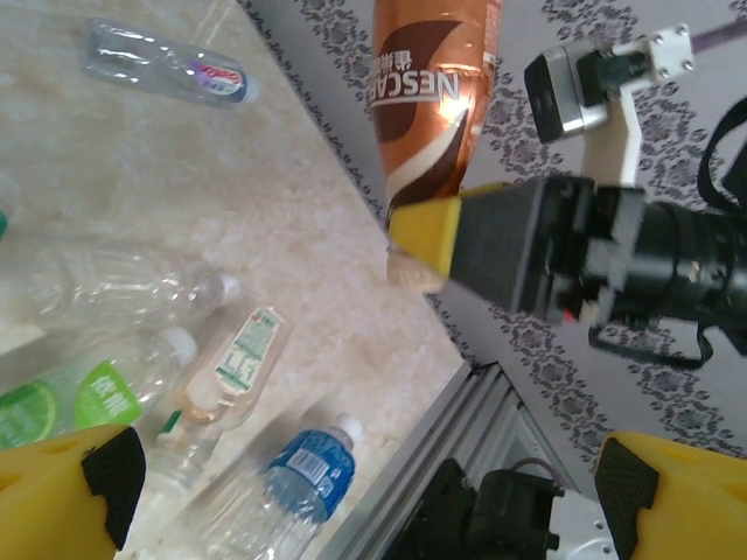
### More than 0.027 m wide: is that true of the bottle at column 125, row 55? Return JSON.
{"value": true}

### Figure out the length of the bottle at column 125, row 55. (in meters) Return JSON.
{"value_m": 0.178}

